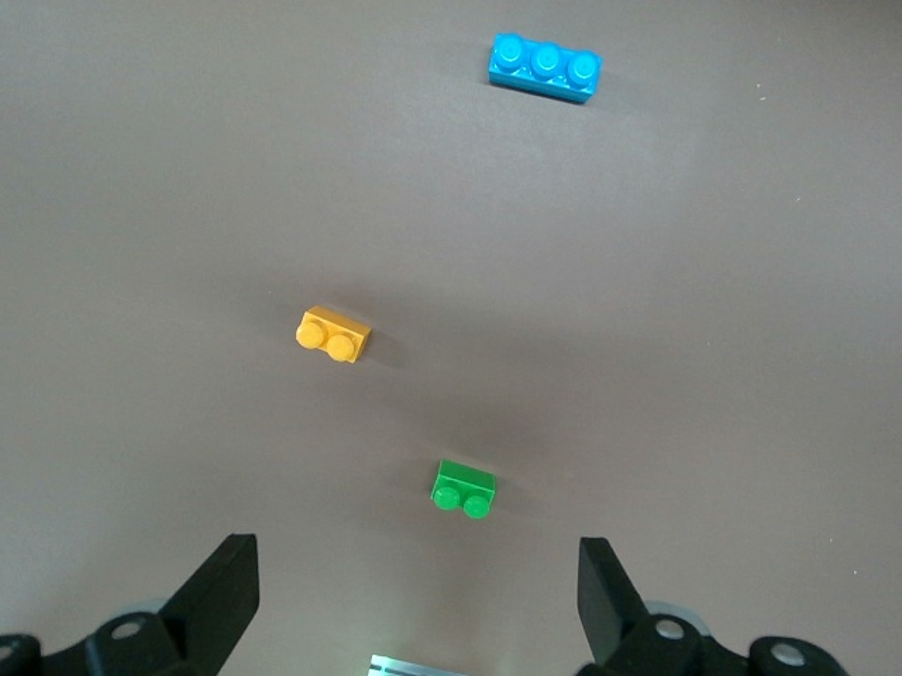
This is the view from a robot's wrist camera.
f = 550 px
Reading the image line by line, starting at the top like a page of text, which of the green brick at (465, 486) or the yellow block at (324, 330) comes later? -> the green brick
Packing a shelf left to right in the order shown in the photo, does the blue brick at (546, 69) go in after or before the yellow block at (324, 330)? -> after
Suppose a gust pushed the yellow block at (324, 330) rightward in the camera's view. Would that bring it nearer to the green brick at (465, 486) side to side? -> yes
If the gripper's shell got scuffed by the blue brick at (546, 69), which side, left or right in the camera's view, would the scuff most likely be on? -> right
